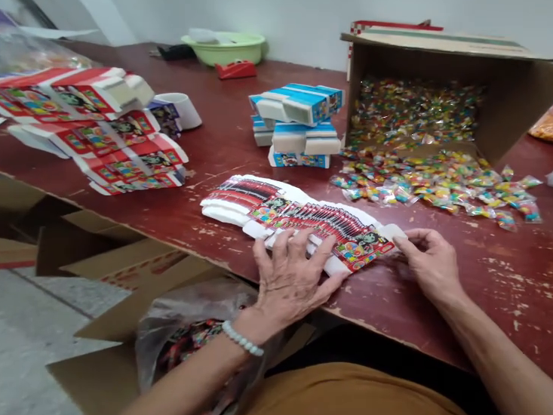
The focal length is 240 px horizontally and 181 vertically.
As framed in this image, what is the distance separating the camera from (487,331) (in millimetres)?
205

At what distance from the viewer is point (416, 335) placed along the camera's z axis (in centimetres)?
27.4

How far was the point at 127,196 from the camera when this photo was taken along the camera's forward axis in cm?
58.8

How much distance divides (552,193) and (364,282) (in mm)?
514

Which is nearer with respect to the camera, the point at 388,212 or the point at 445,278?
the point at 445,278

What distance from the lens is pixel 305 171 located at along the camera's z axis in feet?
1.827

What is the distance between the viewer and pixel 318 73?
1067 millimetres

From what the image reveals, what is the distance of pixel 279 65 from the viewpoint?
118.6cm

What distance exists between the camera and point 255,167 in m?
0.586

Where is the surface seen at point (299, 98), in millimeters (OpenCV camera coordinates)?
(44, -274, 448)

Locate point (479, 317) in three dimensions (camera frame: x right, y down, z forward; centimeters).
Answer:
(21.6, 16.1, 21.3)

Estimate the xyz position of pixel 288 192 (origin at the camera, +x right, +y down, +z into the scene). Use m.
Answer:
(0.026, -0.038, 0.464)

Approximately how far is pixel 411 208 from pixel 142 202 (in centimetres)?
52.4

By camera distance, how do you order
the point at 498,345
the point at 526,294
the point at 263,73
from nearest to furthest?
the point at 498,345 → the point at 526,294 → the point at 263,73

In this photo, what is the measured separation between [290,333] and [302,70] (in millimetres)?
1403

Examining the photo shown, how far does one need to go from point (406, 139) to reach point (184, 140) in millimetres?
600

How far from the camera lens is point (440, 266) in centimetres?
25.2

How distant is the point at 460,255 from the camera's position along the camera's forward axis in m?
0.331

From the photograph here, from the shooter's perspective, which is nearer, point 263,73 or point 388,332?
point 388,332

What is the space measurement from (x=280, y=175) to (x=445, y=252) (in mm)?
396

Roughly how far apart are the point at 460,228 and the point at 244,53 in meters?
1.246

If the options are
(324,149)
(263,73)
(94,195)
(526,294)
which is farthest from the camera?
(263,73)
